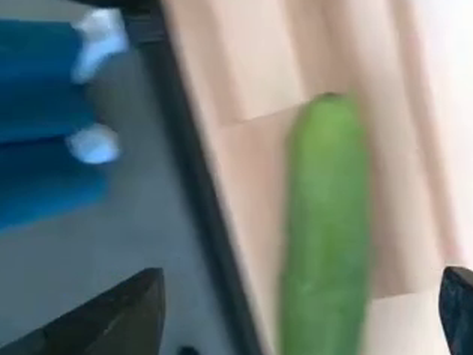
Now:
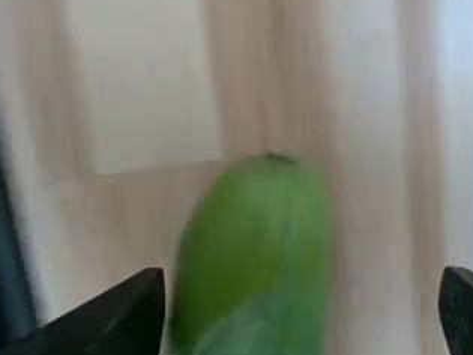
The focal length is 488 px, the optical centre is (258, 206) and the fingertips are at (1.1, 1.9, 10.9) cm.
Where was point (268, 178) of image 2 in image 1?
[331, 111]
